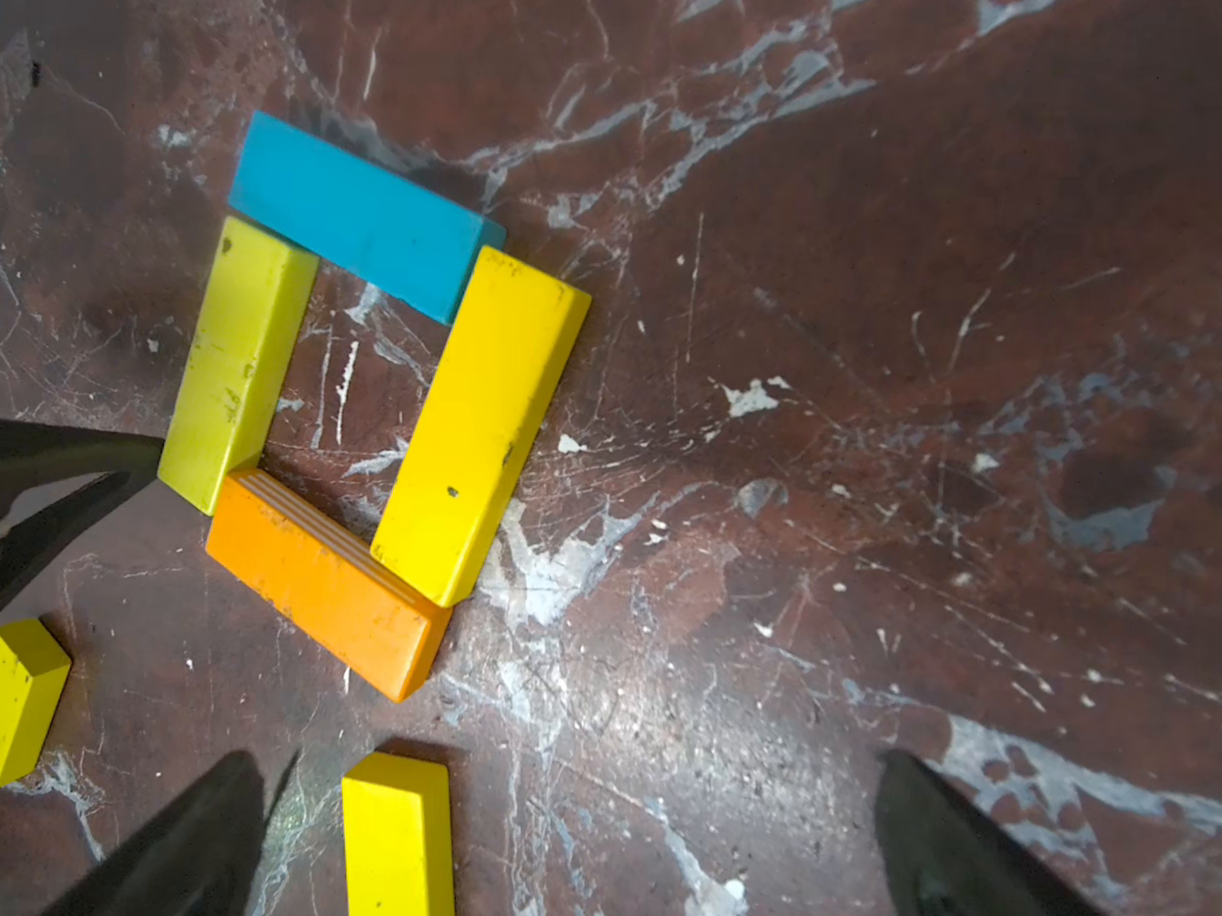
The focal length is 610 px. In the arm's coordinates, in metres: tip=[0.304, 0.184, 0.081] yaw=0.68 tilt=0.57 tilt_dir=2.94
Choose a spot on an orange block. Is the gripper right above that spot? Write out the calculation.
Orange block: pixel (277, 543)
Spot straight below the gripper: (673, 621)
Gap right in the picture ~ -0.124 m
Gap up in the picture ~ 0.013 m
Picture right, in the arm's axes = (cos(yaw), sin(yaw)) = (cos(0.68), sin(0.68)) = (0.778, 0.629)
Picture up, in the arm's axes = (-sin(yaw), cos(yaw)) = (-0.629, 0.778)
Move = gap right * picture right + gap up * picture up = -0.124 * (0.778, 0.629) + 0.013 * (-0.629, 0.778) = (-0.105, -0.068) m
New position = tip + move = (0.304, 0.184) + (-0.105, -0.068) = (0.199, 0.116) m
Distance to move = sqrt((-0.105)**2 + (-0.068)**2) = 0.125 m
Lined up (within 0.02 m)? 0.125 >= 0.02, so no
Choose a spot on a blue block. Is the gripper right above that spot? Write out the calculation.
Blue block: pixel (338, 206)
Spot straight below the gripper: (673, 621)
Gap right in the picture ~ -0.096 m
Gap up in the picture ~ 0.109 m
Picture right, in the arm's axes = (cos(yaw), sin(yaw)) = (cos(0.68), sin(0.68)) = (0.778, 0.629)
Picture up, in the arm's axes = (-sin(yaw), cos(yaw)) = (-0.629, 0.778)
Move = gap right * picture right + gap up * picture up = -0.096 * (0.778, 0.629) + 0.109 * (-0.629, 0.778) = (-0.143, 0.024) m
New position = tip + move = (0.304, 0.184) + (-0.143, 0.024) = (0.161, 0.208) m
Distance to move = sqrt((-0.143)**2 + 0.024**2) = 0.145 m
Lined up (within 0.02 m)? 0.145 >= 0.02, so no
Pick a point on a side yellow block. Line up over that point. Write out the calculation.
Side yellow block: pixel (23, 676)
Spot straight below the gripper: (673, 621)
Gap right in the picture ~ -0.261 m
Gap up in the picture ~ -0.049 m
Picture right, in the arm's axes = (cos(yaw), sin(yaw)) = (cos(0.68), sin(0.68)) = (0.778, 0.629)
Picture up, in the arm's axes = (-sin(yaw), cos(yaw)) = (-0.629, 0.778)
Move = gap right * picture right + gap up * picture up = -0.261 * (0.778, 0.629) + (-0.049) * (-0.629, 0.778) = (-0.172, -0.202) m
New position = tip + move = (0.304, 0.184) + (-0.172, -0.202) = (0.132, -0.018) m
Distance to move = sqrt((-0.172)**2 + (-0.202)**2) = 0.265 m
Lined up before the move (within 0.02 m)? 0.265 >= 0.02, so no
